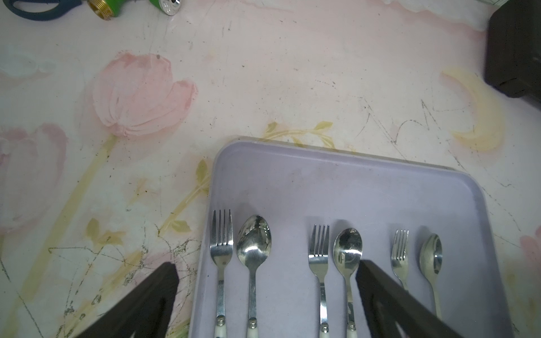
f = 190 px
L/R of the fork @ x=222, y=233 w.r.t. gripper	left
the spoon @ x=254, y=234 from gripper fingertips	0.10 metres
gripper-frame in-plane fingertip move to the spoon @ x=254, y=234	left: 0.01 metres and down: 0.06 metres
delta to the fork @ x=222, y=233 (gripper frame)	left: 0.05 metres, down: 0.07 metres and forward: 0.09 metres
